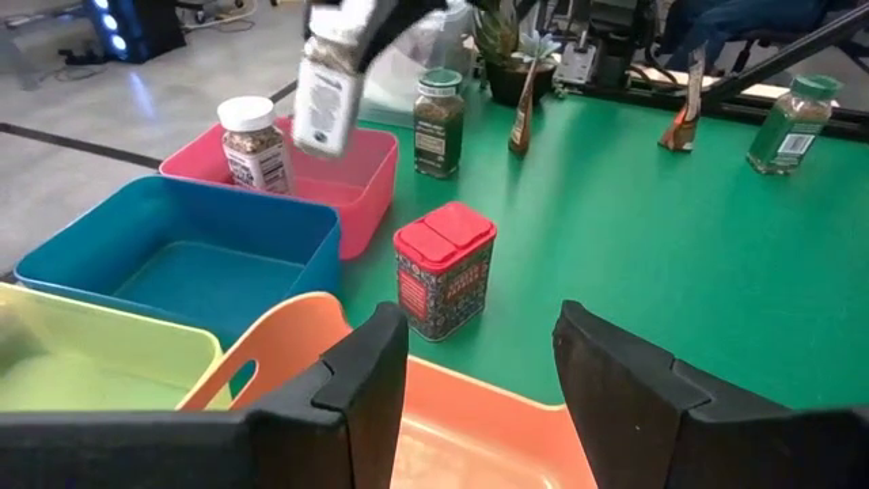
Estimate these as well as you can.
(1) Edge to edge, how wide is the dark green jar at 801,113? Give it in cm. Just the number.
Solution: 5.8
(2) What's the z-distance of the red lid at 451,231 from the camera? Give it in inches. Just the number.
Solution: 12.2
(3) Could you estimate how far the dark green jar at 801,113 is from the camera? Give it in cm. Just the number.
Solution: 49.9
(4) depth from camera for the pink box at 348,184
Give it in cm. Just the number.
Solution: 50.6
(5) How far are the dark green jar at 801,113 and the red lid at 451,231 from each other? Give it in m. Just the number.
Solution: 0.471
